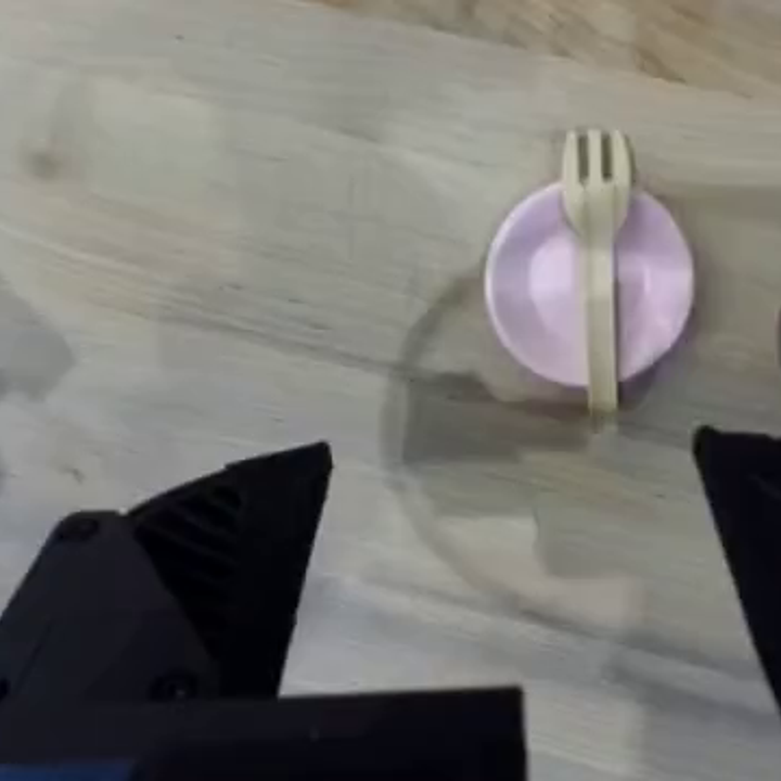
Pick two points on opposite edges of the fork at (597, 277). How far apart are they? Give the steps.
Real span ≈ 11.7 cm
Edge pixels: (597, 129), (597, 430)
Apparent span = 430 − 129 = 301 px
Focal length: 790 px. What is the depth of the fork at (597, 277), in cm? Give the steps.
Depth = focal length × real span / apparent span = 790 × 11.7 / 301 = 30.7 cm
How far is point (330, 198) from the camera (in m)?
0.317
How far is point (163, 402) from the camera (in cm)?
33.7
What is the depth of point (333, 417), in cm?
33.0
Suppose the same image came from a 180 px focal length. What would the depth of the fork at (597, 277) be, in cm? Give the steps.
Depth = focal length × real span / apparent span = 180 × 11.7 / 301 = 7.0 cm
